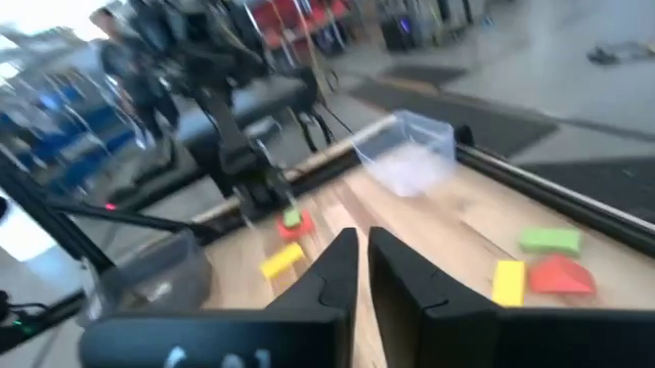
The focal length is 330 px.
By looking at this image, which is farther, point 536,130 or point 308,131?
point 536,130

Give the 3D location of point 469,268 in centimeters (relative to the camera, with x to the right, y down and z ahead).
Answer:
(17.7, 10.3, 42.4)

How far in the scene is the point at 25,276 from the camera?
9.669ft

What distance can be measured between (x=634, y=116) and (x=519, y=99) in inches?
30.38

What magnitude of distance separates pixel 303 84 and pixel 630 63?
8.283 feet

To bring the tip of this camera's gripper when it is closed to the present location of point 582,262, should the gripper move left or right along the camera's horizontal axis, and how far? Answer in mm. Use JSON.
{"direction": "right", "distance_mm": 273}

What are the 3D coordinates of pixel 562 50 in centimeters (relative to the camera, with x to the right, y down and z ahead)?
(208.7, -124.1, 296.9)

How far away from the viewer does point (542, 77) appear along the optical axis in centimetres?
269.5

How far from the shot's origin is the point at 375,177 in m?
0.693

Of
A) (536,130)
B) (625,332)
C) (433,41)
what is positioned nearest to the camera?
(625,332)

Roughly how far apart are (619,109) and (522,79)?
0.959 m

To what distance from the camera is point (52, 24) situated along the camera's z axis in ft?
12.139

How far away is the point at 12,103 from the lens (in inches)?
148.34

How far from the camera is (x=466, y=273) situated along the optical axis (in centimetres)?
42.0

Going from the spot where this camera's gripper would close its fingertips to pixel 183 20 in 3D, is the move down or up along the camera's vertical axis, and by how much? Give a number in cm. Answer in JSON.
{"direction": "up", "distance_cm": 25.8}

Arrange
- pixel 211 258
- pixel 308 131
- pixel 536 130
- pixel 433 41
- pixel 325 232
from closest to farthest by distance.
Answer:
1. pixel 325 232
2. pixel 211 258
3. pixel 308 131
4. pixel 536 130
5. pixel 433 41

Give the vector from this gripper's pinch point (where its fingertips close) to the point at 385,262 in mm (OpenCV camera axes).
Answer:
(3, 0, -28)

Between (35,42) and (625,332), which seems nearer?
(625,332)

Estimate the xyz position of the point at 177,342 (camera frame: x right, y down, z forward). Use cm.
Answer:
(-1.7, 1.7, 3.6)

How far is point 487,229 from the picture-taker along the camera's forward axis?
0.464 metres

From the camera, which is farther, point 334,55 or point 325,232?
point 334,55

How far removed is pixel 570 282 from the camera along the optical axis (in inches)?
13.48

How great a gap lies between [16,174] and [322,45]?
16.439ft

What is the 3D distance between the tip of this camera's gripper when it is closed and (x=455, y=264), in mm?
373

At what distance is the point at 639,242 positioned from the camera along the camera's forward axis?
355 mm

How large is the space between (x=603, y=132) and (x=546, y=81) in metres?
0.946

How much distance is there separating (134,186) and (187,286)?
659mm
